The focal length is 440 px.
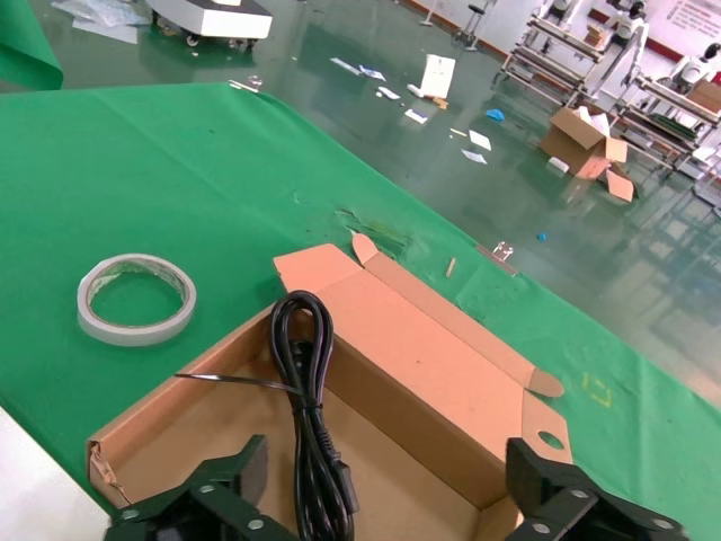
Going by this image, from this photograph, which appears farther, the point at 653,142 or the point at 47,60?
the point at 653,142

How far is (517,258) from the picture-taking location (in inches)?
99.58

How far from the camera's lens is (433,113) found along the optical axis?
12.277 feet

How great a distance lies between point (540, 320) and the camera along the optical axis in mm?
608

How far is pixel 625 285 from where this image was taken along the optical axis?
2903 mm

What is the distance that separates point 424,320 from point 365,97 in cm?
318.4

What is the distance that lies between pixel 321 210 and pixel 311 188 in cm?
4.7

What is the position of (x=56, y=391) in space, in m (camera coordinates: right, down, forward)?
(-0.211, 0.081, 0.300)

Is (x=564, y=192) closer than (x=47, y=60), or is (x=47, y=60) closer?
(x=47, y=60)

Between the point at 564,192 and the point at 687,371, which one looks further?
the point at 564,192

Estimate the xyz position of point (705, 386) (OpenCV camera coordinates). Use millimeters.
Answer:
(1901, 625, 2419)

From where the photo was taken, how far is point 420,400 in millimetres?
355

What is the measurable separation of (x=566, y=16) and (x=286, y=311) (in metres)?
7.05

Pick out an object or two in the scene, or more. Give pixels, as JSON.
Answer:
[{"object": "cable", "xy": [302, 373]}, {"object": "tape ring", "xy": [136, 295]}]

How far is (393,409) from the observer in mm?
366

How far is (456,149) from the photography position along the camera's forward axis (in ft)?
11.03

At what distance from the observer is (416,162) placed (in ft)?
9.52

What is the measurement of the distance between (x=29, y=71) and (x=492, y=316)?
1.25 m
